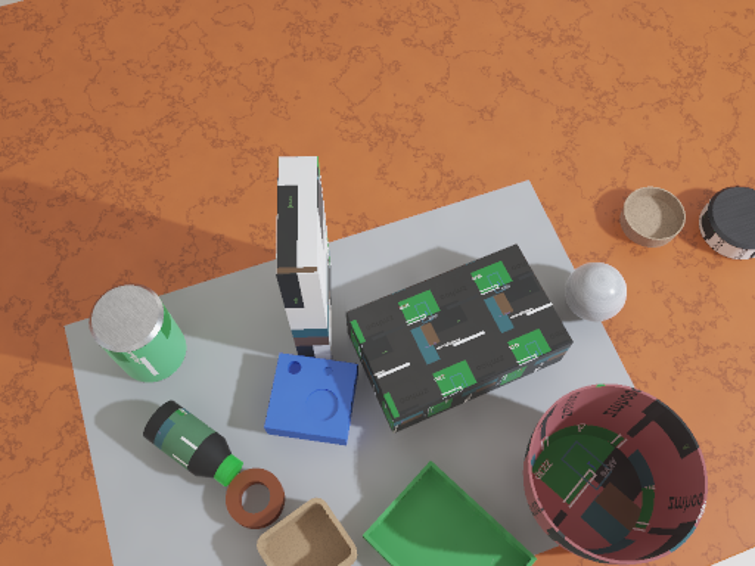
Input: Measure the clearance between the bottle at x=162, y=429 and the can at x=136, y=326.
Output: 1.4 inches
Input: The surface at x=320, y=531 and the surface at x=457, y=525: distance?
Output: 5.5 inches
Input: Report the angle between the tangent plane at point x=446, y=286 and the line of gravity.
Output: 90 degrees
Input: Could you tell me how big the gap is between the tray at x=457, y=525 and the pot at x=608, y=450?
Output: 0.9 inches
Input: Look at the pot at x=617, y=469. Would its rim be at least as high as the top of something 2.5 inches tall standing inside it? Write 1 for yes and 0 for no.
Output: 1
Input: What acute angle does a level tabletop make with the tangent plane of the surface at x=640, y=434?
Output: 78 degrees
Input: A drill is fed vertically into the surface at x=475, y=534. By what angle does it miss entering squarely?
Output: 0 degrees
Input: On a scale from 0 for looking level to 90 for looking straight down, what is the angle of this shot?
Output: 66 degrees
